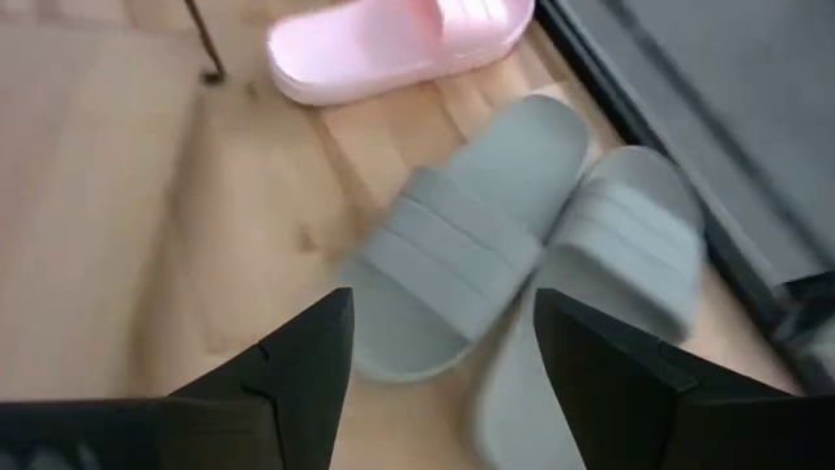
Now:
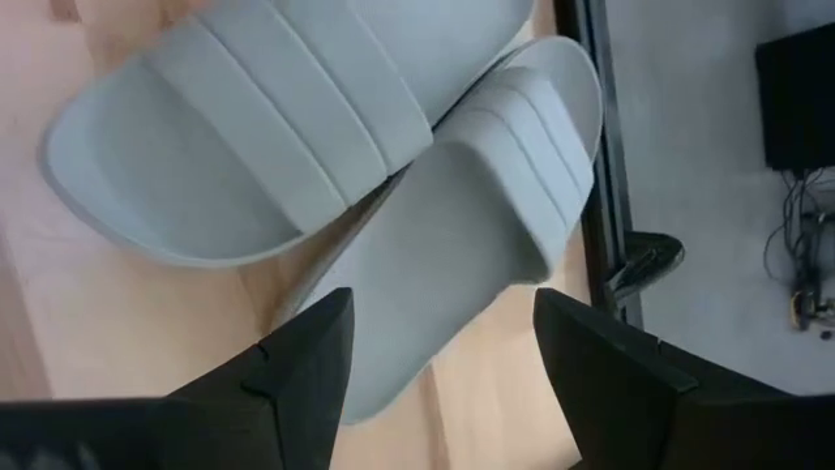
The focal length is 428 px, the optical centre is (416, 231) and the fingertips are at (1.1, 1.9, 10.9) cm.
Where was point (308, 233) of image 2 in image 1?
[475, 340]
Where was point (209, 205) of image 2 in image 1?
[408, 335]
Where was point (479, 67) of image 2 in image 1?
[564, 188]
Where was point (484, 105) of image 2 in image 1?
[576, 213]
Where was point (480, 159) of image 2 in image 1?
[586, 252]
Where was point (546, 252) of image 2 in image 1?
[670, 308]
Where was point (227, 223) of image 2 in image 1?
[421, 345]
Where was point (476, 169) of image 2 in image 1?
[586, 260]
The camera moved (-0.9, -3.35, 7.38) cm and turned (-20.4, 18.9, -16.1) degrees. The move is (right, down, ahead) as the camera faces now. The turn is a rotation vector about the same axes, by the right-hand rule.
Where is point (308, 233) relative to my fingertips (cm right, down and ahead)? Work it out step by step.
Match in image 1: (475, 340)
Lens distortion: small
Without the rotation = (475, 340) rotated by (20.4, -18.9, 16.1) degrees = (322, 178)
Disparity in y = 178 - 233 = -55 px
Pixels from centre = 178 - 231 = -53 px
Depth = (focal length · move down - pixels from centre · move ahead) / disparity = (428 · (-3.35) - (-53) · 7.38) / (-55) = (-1433.8 - (-391.14)) / (-55) = -1042.66 / (-55) = 19.0 cm
Right of the camera = (x - centre x) · depth / focal length = (308 - 416) · 19.0 / 428 = -4.8 cm
Down from the camera = (y - centre y) · depth / focal length = (233 - 231) · 19.0 / 428 = 0.1 cm
Offset = (right, down, depth) - fingertips = (-4.8, 0.1, 19.0) - (1.1, 1.9, 10.9) = (-5.9, -1.8, 8.1) cm
Between the fingers? no
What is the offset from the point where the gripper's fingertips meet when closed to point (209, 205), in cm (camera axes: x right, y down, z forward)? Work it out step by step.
Match in image 1: (408, 335)
Lens distortion: small
Without the rotation = (408, 335) rotated by (20.4, -18.9, 16.1) degrees = (254, 155)
Disparity in y = 155 - 205 = -50 px
Pixels from centre = 155 - 231 = -76 px
Depth = (focal length · move down - pixels from centre · move ahead) / disparity = (428 · (-3.35) - (-76) · 7.38) / (-50) = (-1433.8 - (-560.88)) / (-50) = -872.92 / (-50) = 17.5 cm
Right of the camera = (x - centre x) · depth / focal length = (209 - 416) · 17.5 / 428 = -8.5 cm
Down from the camera = (y - centre y) · depth / focal length = (205 - 231) · 17.5 / 428 = -1.1 cm
Offset = (right, down, depth) - fingertips = (-8.5, -1.1, 17.5) - (1.1, 1.9, 10.9) = (-9.6, -3.0, 6.6) cm
Between the fingers? no
